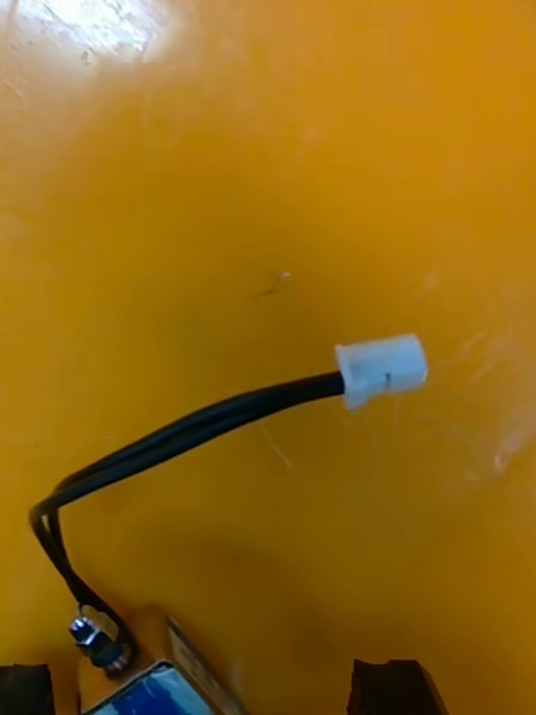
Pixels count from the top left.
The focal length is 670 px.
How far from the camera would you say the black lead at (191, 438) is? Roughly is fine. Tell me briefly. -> 10 cm, roughly.
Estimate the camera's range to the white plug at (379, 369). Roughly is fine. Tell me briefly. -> It's about 10 cm away.
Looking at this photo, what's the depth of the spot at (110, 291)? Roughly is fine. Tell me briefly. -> Estimated at 9 cm.
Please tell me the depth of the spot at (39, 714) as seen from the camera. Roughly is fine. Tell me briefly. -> Maybe 9 cm.
